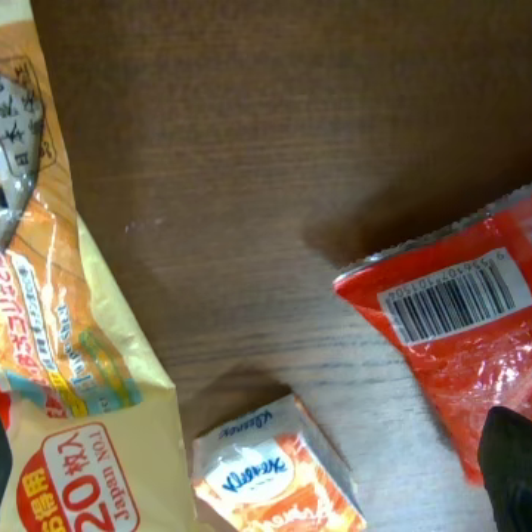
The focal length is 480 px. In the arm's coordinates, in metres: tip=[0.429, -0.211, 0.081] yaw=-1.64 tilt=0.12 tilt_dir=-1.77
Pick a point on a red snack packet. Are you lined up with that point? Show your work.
Red snack packet: at (491, 297)
Spot straight below the gripper: (216, 249)
Error right in the picture ≈ 0.093 m
Error up in the picture ≈ -0.010 m
Picture right, in the arm's axes = (cos(yaw), sin(yaw)) = (cos(-1.64), sin(-1.64)) = (-0.069, -0.998)
Picture up, in the arm's axes = (-sin(yaw), cos(yaw)) = (0.998, -0.069)
Move = error right * picture right + error up * picture up = 0.093 * (-0.069, -0.998) + (-0.010) * (0.998, -0.069) = (-0.016, -0.092) m
Target = tip + move = (0.429, -0.211) + (-0.016, -0.092) = (0.413, -0.303) m
Distance to move = sqrt((-0.016)^2 + (-0.092)^2) = 0.093 m
Lined up (within 0.02 m)? 0.093 >= 0.02, so no
